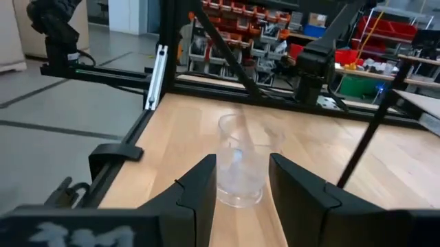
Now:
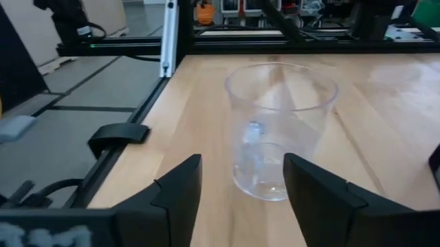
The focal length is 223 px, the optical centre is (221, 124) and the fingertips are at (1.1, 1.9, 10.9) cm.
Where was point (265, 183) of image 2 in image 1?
[236, 195]
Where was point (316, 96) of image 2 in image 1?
[269, 139]
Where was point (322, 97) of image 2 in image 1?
[272, 140]
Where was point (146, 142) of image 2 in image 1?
[141, 160]
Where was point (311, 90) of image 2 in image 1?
[265, 135]
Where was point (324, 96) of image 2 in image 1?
[274, 140]
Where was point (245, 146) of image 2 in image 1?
[226, 167]
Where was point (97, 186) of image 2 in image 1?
[104, 191]
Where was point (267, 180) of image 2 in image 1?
[238, 192]
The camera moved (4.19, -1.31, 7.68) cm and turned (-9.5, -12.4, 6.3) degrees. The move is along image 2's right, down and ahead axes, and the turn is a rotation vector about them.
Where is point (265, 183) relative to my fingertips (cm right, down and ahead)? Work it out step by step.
Same point in image 1: (236, 195)
Lens distortion: small
Without the rotation = (236, 195) rotated by (9.5, 12.4, -6.3) degrees = (290, 153)
Shift in y = 153 − 183 = -30 px
Pixels from centre = 153 − 124 = 29 px
Depth = (focal length × move down − pixels from centre × move ahead) ÷ shift = (223 × (-1.31) − 29 × 7.68) ÷ (-30) = (-292.13 − 222.72) ÷ (-30) = -514.85 ÷ (-30) = 17.2 cm
Right of the camera = (x − centre x) × depth ÷ focal length = (265 − 221) × 17.2 ÷ 223 = 3.4 cm
Down from the camera = (y − centre y) × depth ÷ focal length = (183 − 124) × 17.2 ÷ 223 = 4.6 cm
Offset = (right, down, depth) − fingertips = (3.4, 4.6, 17.2) − (1.1, 1.9, 10.9) = (2.3, 2.7, 6.3) cm
Is that point where the fingertips would close? no
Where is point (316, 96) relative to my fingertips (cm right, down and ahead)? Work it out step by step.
Same point in image 1: (269, 139)
Lens distortion: small
Without the rotation = (269, 139) rotated by (9.5, 12.4, -6.3) degrees = (323, 93)
Shift in x = 323 − 316 = 7 px, too small to triangulate
Depth ≈ 16.8 cm
Right of the camera = (x − centre x) × depth ÷ focal length = (316 − 221) × 16.8 ÷ 223 = 7.2 cm
Down from the camera = (y − centre y) × depth ÷ focal length = (96 − 124) × 16.8 ÷ 223 = -2.1 cm
Offset = (right, down, depth) − fingertips = (7.2, -2.1, 16.8) − (1.1, 1.9, 10.9) = (6.1, -4.0, 5.9) cm
Is that point where the fingertips would close? no
